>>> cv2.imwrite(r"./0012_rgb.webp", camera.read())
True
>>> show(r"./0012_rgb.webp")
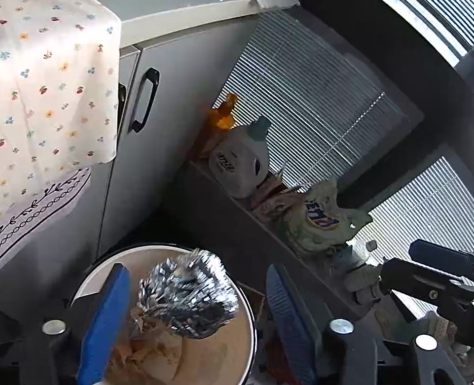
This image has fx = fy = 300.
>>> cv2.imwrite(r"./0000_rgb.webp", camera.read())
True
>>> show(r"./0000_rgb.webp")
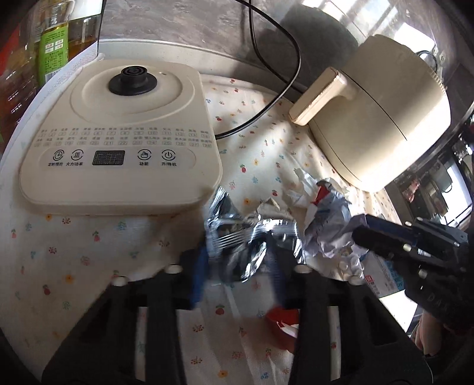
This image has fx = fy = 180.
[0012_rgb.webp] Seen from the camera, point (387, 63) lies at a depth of 0.59 m.
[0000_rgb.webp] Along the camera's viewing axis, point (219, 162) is 0.14 m out.
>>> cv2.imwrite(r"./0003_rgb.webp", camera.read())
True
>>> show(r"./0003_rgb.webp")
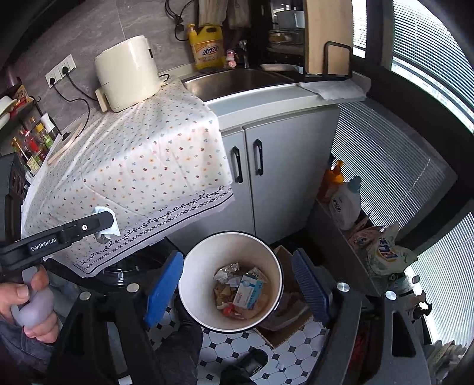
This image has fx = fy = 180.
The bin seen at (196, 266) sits 0.46 m from the camera.
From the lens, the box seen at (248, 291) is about 0.51 m away.
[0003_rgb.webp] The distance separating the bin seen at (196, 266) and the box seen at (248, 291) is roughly 0.19 m.
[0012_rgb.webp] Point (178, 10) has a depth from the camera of 0.29 m.
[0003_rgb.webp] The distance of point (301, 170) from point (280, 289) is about 0.41 m.
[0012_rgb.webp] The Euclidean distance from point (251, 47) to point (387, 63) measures 0.35 m.
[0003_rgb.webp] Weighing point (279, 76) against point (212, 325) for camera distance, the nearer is point (212, 325).
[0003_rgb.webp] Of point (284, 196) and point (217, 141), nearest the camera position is point (217, 141).
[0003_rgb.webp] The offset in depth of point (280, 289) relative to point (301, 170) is -0.26 m.
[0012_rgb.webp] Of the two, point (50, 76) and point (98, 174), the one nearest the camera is point (50, 76).
